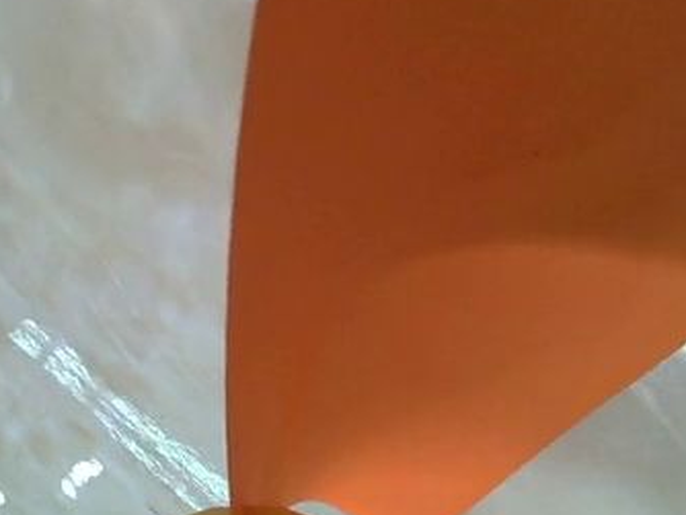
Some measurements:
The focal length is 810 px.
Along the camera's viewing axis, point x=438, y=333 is 133 mm out.
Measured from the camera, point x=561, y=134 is 112 mm away.
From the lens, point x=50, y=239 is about 194 mm away.
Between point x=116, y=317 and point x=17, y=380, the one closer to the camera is point x=116, y=317.
